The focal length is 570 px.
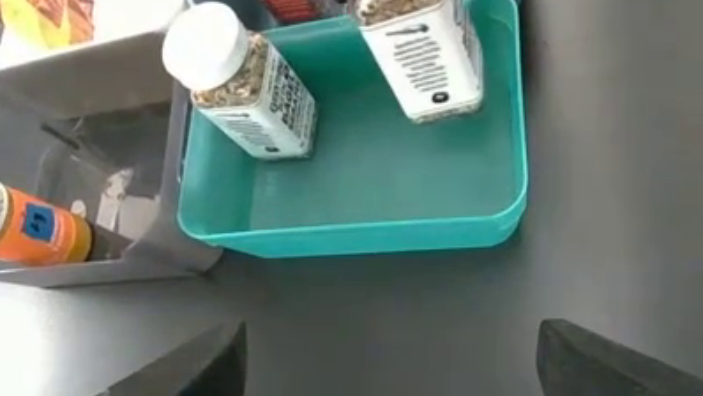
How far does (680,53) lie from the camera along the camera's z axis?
1.072 ft

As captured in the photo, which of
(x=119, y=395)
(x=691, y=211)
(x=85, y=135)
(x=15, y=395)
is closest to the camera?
(x=119, y=395)

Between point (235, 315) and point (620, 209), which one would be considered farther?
point (235, 315)

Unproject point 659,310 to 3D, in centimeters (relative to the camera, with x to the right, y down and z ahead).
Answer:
(15.4, 5.6, 28.3)

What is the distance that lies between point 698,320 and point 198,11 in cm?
29.6

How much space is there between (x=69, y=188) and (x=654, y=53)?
414 mm

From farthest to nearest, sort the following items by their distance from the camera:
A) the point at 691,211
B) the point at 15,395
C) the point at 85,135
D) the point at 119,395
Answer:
the point at 85,135 > the point at 15,395 > the point at 691,211 > the point at 119,395

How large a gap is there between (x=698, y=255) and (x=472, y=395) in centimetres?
13.4

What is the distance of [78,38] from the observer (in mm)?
466

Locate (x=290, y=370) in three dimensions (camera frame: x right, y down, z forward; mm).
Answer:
(-36, 103, 333)

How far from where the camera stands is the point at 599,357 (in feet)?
0.280

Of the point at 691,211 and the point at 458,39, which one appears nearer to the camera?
the point at 458,39

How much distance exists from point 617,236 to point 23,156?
0.423m

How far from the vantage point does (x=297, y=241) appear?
1.016 ft

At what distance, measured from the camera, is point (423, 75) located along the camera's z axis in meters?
0.285

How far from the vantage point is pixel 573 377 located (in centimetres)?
9.1

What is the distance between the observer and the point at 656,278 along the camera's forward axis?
0.949 ft

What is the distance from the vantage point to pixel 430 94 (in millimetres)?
296

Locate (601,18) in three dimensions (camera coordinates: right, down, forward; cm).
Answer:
(14.9, -10.6, 35.0)

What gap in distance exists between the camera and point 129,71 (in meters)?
0.389

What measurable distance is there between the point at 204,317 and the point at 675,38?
0.327 m

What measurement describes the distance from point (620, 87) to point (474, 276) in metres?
0.136
